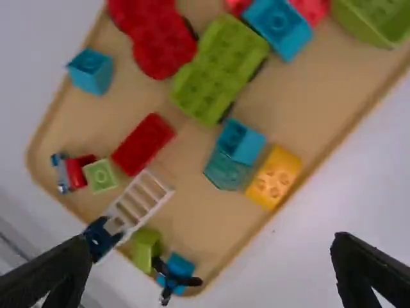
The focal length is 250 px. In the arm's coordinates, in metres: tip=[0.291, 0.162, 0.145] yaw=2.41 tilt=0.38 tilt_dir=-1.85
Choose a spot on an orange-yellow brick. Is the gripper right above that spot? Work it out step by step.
Orange-yellow brick: pixel (273, 178)
Spot straight below the gripper: (239, 172)
Offset right in the picture ≈ 0.034 m
Offset up in the picture ≈ -0.003 m
Picture right, in the arm's axes = (cos(yaw), sin(yaw)) = (cos(2.41), sin(2.41)) = (-0.744, 0.668)
Picture up, in the arm's axes = (-sin(yaw), cos(yaw)) = (-0.668, -0.744)
Move = offset right × picture right + offset up × picture up = 0.034 × (-0.744, 0.668) + (-0.003) × (-0.668, -0.744) = (-0.023, 0.025) m
New position = tip + move = (0.291, 0.162) + (-0.023, 0.025) = (0.268, 0.187) m
Distance to move = √((-0.023)² + 0.025²) = 0.034 m
Lined up (within 0.02 m)? 0.034 ≥ 0.02, so no
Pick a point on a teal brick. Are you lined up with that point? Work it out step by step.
Teal brick: pixel (236, 150)
Spot straight below the gripper: (239, 172)
Offset right in the picture ≈ -0.002 m
Offset up in the picture ≈ 0.024 m
Picture right, in the arm's axes = (cos(yaw), sin(yaw)) = (cos(2.41), sin(2.41)) = (-0.744, 0.668)
Picture up, in the arm's axes = (-sin(yaw), cos(yaw)) = (-0.668, -0.744)
Move = offset right × picture right + offset up × picture up = -0.002 × (-0.744, 0.668) + 0.024 × (-0.668, -0.744) = (-0.015, -0.019) m
New position = tip + move = (0.291, 0.162) + (-0.015, -0.019) = (0.276, 0.143) m
Distance to move = √((-0.015)² + (-0.019)²) = 0.024 m
Lined up (within 0.02 m)? 0.024 ≥ 0.02, so no
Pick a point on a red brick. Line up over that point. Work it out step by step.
Red brick: pixel (142, 143)
Spot straight below the gripper: (239, 172)
Offset right in the picture ≈ -0.099 m
Offset up in the picture ≈ 0.028 m
Picture right, in the arm's axes = (cos(yaw), sin(yaw)) = (cos(2.41), sin(2.41)) = (-0.744, 0.668)
Picture up, in the arm's axes = (-sin(yaw), cos(yaw)) = (-0.668, -0.744)
Move = offset right × picture right + offset up × picture up = -0.099 × (-0.744, 0.668) + 0.028 × (-0.668, -0.744) = (0.055, -0.087) m
New position = tip + move = (0.291, 0.162) + (0.055, -0.087) = (0.346, 0.075) m
Distance to move = √(0.055² + (-0.087)²) = 0.103 m
Lined up to begin with (within 0.02 m)? 0.103 ≥ 0.02, so no
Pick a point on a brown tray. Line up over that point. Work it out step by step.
Brown tray: pixel (198, 218)
Spot straight below the gripper: (239, 172)
Offset right in the picture ≈ -0.046 m
Offset up in the picture ≈ -0.058 m
Picture right, in the arm's axes = (cos(yaw), sin(yaw)) = (cos(2.41), sin(2.41)) = (-0.744, 0.668)
Picture up, in the arm's axes = (-sin(yaw), cos(yaw)) = (-0.668, -0.744)
Move = offset right × picture right + offset up × picture up = -0.046 × (-0.744, 0.668) + (-0.058) × (-0.668, -0.744) = (0.073, 0.012) m
New position = tip + move = (0.291, 0.162) + (0.073, 0.012) = (0.364, 0.174) m
Distance to move = √(0.073² + 0.012²) = 0.074 m
Lined up to begin with (within 0.02 m)? 0.074 ≥ 0.02, so no
